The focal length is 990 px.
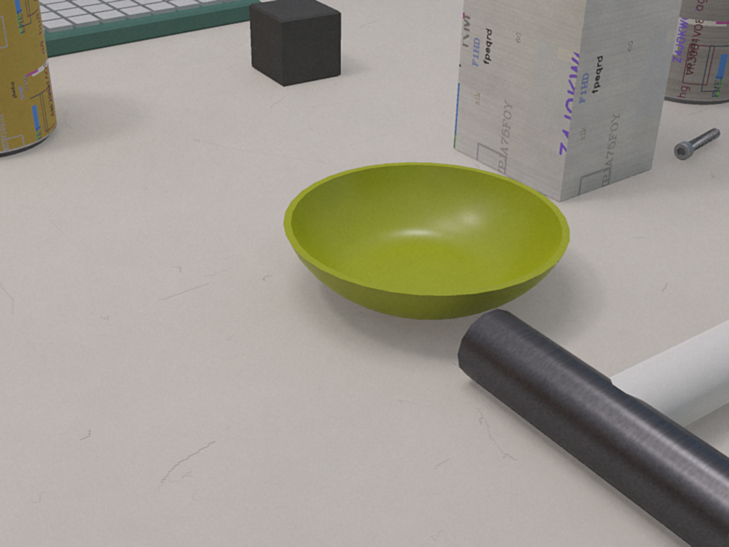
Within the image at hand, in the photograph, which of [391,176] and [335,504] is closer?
[335,504]

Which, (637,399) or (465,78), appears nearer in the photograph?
(637,399)

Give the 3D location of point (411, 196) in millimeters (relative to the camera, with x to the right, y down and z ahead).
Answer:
(21, -34, 441)

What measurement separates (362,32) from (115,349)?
16.09 inches

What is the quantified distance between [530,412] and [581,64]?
7.51 inches

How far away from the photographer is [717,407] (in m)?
0.326

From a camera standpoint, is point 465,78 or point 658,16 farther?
point 465,78

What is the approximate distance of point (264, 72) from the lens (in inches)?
24.47

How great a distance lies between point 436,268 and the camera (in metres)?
0.411

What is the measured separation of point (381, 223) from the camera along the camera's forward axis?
0.435 m

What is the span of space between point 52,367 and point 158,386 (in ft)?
0.135

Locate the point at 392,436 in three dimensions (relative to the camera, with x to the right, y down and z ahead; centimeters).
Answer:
(0.9, 5.4, 32.4)

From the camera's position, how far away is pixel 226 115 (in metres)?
0.566

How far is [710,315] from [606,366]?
0.060 meters

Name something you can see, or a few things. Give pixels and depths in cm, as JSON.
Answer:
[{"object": "bowl", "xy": [426, 238], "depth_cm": 43.3}, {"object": "bolt", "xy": [695, 144], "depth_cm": 52.5}]

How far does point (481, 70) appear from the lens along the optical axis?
1.616 feet

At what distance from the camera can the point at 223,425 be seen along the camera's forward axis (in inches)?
12.88

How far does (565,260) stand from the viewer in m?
0.427
